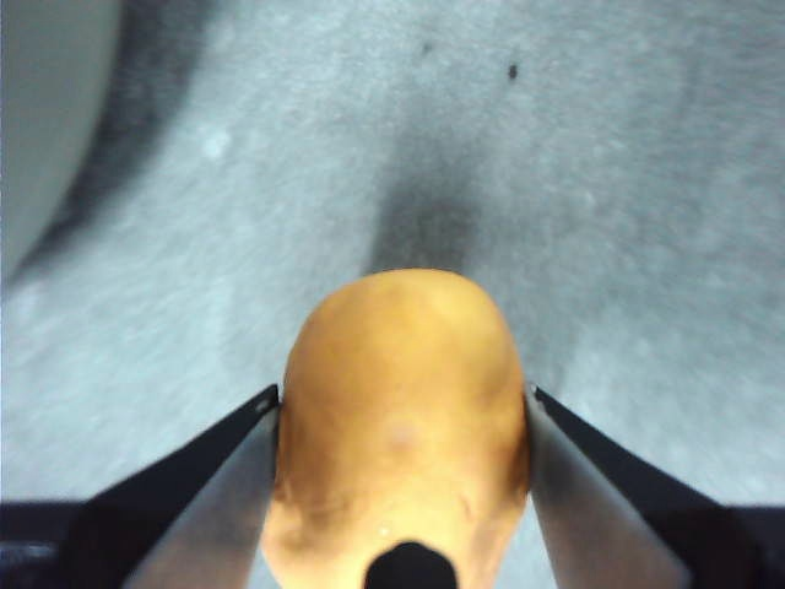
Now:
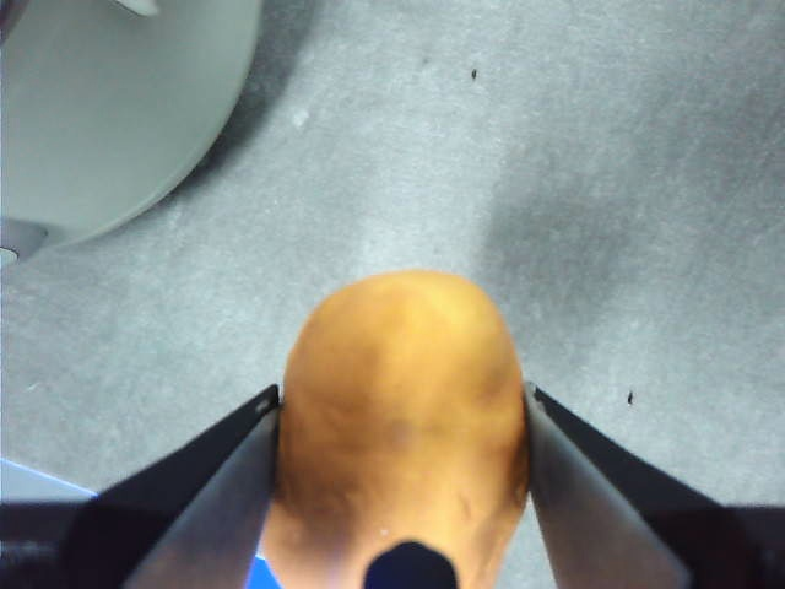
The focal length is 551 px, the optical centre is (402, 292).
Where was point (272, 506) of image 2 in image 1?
moved
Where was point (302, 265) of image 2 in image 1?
[235, 382]
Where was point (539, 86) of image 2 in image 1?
[622, 95]
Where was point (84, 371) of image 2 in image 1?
out of view
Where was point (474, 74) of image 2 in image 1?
[510, 71]
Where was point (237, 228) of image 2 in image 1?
[127, 323]
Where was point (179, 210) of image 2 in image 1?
[33, 293]
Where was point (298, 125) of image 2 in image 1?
[214, 156]
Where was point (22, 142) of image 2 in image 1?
out of view
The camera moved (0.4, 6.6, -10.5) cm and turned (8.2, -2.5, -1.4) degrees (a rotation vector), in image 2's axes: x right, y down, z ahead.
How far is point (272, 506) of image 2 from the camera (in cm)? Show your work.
Match in image 1: it moved, so can't triangulate
Estimated depth ≈ 11.4 cm
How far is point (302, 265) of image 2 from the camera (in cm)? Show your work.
Match in image 1: (235, 382)
Lens distortion: small
Without the rotation = (235, 382) rotated by (-8.2, 2.5, 1.4) degrees = (253, 460)
Shift in y = 460 − 265 = 195 px
Pixels from centre = 460 − 292 = 168 px
Depth = (focal length × move down − pixels from centre × move ahead) / shift = (551 × 6.6 − 168 × (-10.5)) / 195 = (3636.6 − (-1764)) / 195 = 5400.6 / 195 = 27.7 cm
